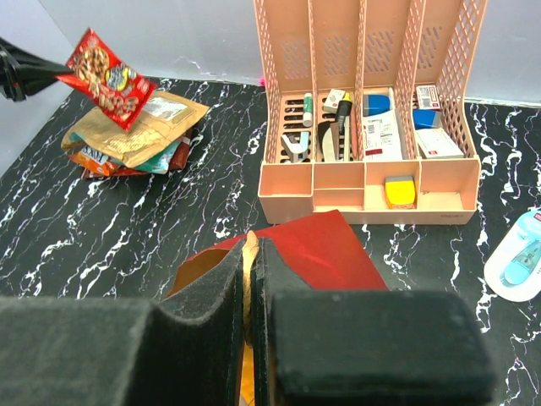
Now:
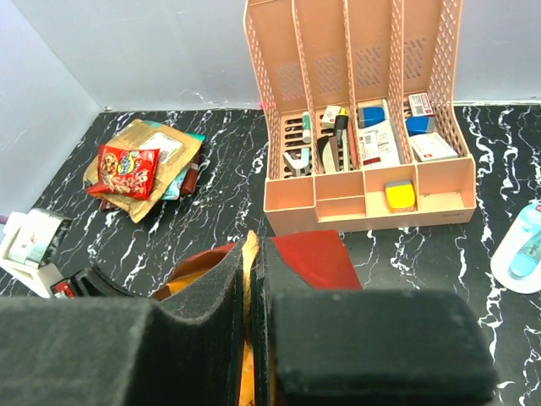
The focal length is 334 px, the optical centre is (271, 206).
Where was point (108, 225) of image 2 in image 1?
[90, 195]
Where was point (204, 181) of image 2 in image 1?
[196, 157]
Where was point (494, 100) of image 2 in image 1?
[502, 99]
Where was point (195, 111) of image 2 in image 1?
[191, 81]
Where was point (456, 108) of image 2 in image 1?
[465, 105]
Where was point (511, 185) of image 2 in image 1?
[512, 190]
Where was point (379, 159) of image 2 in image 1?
[381, 151]
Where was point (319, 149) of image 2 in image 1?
[320, 134]
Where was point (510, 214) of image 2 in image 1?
[507, 220]
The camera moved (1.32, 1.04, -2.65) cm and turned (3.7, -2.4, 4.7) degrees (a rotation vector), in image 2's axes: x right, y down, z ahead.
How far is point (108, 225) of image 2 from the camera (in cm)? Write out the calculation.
Same point in image 1: (90, 195)
Lens distortion: small
With the camera's turn undone = (90, 195) rotated by (-3.7, 2.4, -4.7) degrees = (108, 231)
Shift in y = 231 − 225 = 6 px, too small to triangulate
Depth ≈ 72.2 cm
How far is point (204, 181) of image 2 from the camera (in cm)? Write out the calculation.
Same point in image 1: (196, 157)
Lens distortion: small
With the camera's turn undone = (196, 157) rotated by (-3.7, 2.4, -4.7) degrees = (208, 185)
Shift in x = 208 − 204 = 4 px, too small to triangulate
Depth ≈ 72.6 cm
